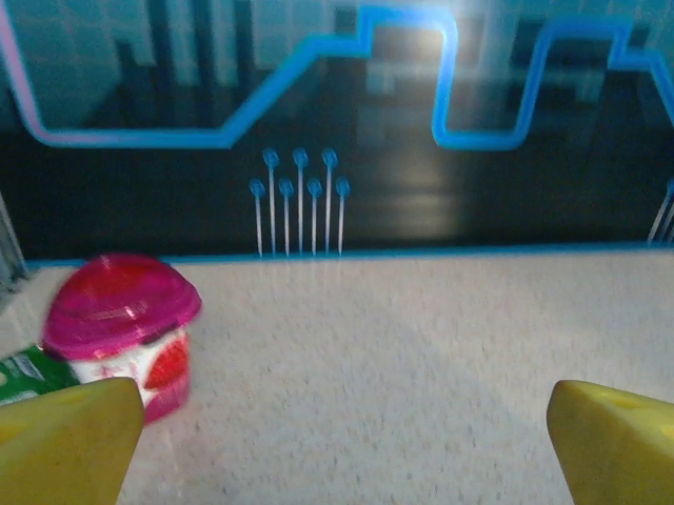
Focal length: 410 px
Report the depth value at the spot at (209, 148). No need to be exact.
0.50 meters

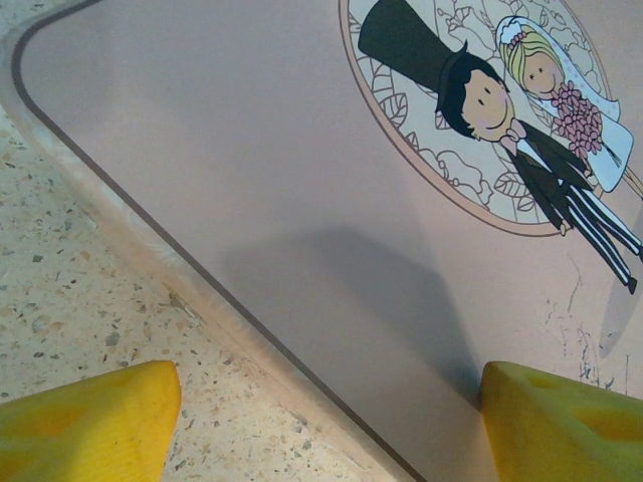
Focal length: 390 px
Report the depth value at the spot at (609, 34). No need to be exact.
0.16 meters

